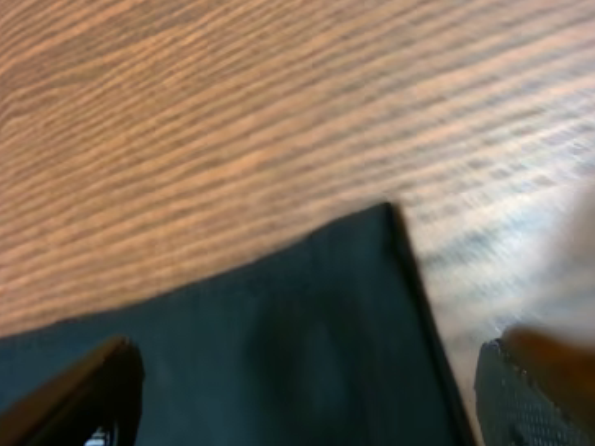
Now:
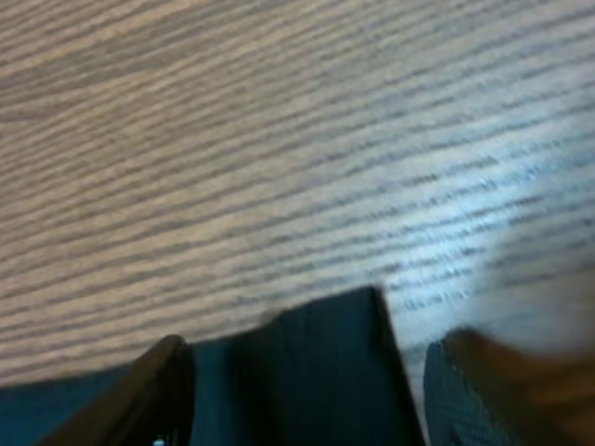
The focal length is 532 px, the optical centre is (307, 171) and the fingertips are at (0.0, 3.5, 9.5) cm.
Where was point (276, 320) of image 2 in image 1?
[304, 240]
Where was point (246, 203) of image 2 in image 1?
[273, 138]
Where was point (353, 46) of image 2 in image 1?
out of view
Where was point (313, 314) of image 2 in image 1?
[335, 232]
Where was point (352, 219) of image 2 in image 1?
[368, 145]
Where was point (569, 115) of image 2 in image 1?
[569, 28]
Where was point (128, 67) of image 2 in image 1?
[162, 25]
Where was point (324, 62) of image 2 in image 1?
[337, 1]
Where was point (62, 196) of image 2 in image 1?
[113, 148]
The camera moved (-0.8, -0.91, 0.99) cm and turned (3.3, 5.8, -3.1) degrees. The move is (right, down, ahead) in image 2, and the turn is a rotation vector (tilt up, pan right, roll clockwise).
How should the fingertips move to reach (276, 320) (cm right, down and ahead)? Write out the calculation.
In image 1: (304, 240)
Lens distortion: small
Corrected for the turn = (304, 240) rotated by (-3.3, -5.8, 3.1) degrees = (245, 270)
Disparity in y = 270 - 320 = -50 px
Pixels from centre = 270 - 171 = 99 px
Depth = (focal length * move down - pixels from centre * move ahead) / disparity = (532 * (-0.91) - 99 * 0.99) / (-50) = (-484.12 - 98.01) / (-50) = -582.13 / (-50) = 11.6 cm
Right of the camera = (x - centre x) * depth / focal length = (276 - 307) * 11.6 / 532 = -0.7 cm
Down from the camera = (y - centre y) * depth / focal length = (320 - 171) * 11.6 / 532 = 3.2 cm
From the fingertips = (right, down, depth) - fingertips = (-0.7, 3.2, 11.6) - (0.0, 3.5, 9.5) = (-0.7, -0.3, 2.1) cm
If I closed now, would that point be between the fingertips? no
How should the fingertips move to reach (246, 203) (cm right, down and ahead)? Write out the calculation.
In image 1: (273, 138)
Lens distortion: small
Corrected for the turn = (273, 138) rotated by (-3.3, -5.8, 3.1) degrees = (220, 165)
Disparity in y = 165 - 203 = -38 px
Pixels from centre = 165 - 171 = -6 px
Depth = (focal length * move down - pixels from centre * move ahead) / disparity = (532 * (-0.91) - (-6) * 0.99) / (-38) = (-484.12 - (-5.94)) / (-38) = -478.18 / (-38) = 12.6 cm
Right of the camera = (x - centre x) * depth / focal length = (246 - 307) * 12.6 / 532 = -1.4 cm
Down from the camera = (y - centre y) * depth / focal length = (203 - 171) * 12.6 / 532 = 0.8 cm
From the fingertips = (right, down, depth) - fingertips = (-1.4, 0.8, 12.6) - (0.0, 3.5, 9.5) = (-1.4, -2.7, 3.1) cm
If I closed now, would that point be between the fingertips? no
